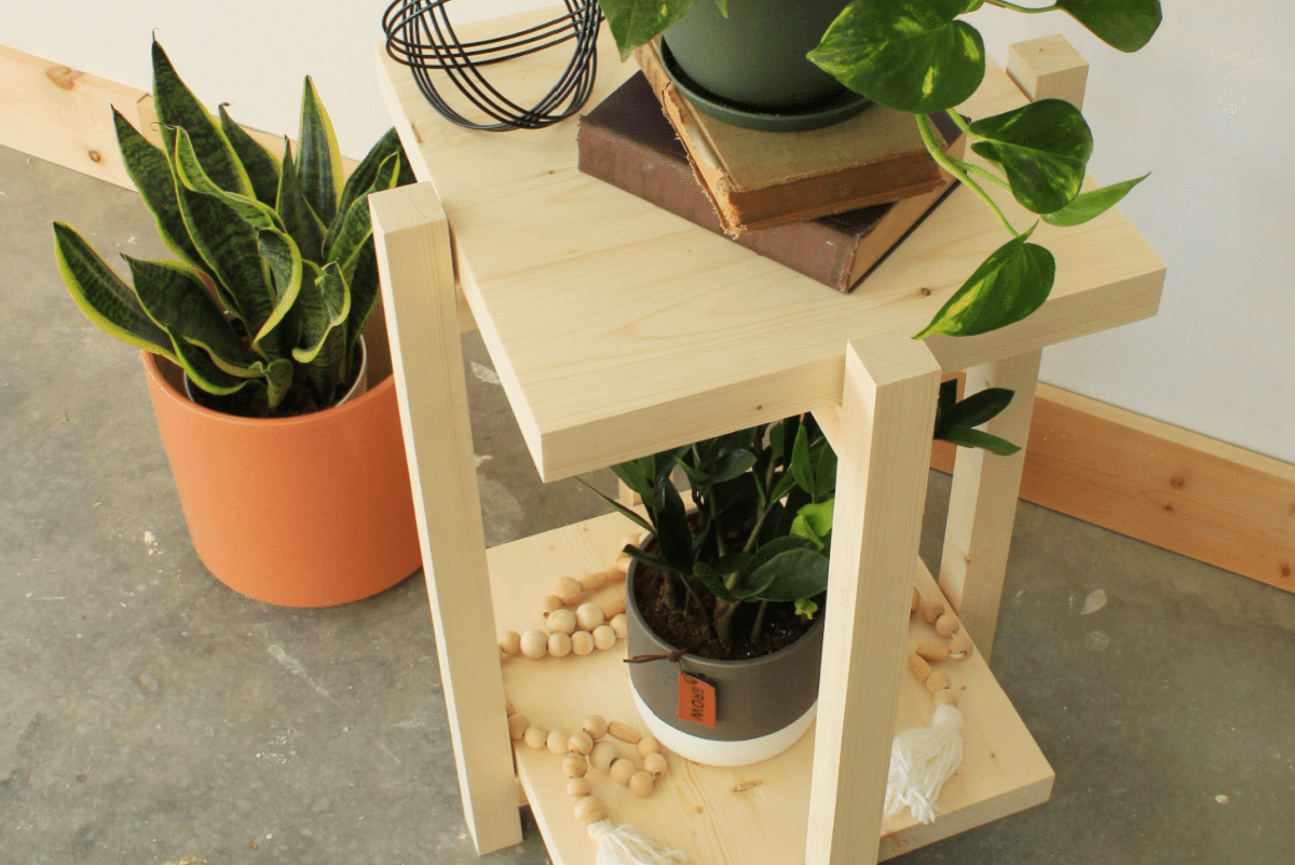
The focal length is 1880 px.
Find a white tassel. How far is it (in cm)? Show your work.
Pixel: (923, 763)
Edges: (894, 815), (952, 705)
Span in pixels = sqrt((952 - 894)**2 + (815 - 705)**2) = 124 px
Real span ~ 9.0 cm
Depth = focal length * real span / span in pixels = 1880 * 9.0 / 124 = 136.5 cm
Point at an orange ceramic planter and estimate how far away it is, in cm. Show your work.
Pixel: (292, 495)
Edges: (160, 427), (421, 560)
Span in pixels = sqrt((421 - 160)**2 + (560 - 427)**2) = 293 px
Real span ~ 23.6 cm
Depth = focal length * real span / span in pixels = 1880 * 23.6 / 293 = 151.4 cm
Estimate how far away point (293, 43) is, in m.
1.899
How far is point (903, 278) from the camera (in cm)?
106.3
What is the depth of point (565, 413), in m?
0.987
